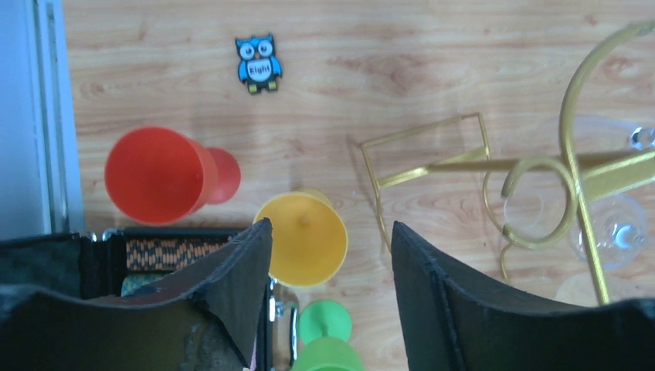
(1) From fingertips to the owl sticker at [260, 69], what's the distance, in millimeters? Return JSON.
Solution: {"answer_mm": 332}
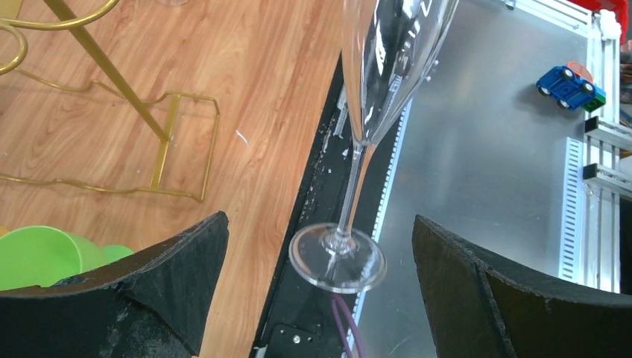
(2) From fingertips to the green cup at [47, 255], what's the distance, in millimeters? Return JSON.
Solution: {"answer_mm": 344}
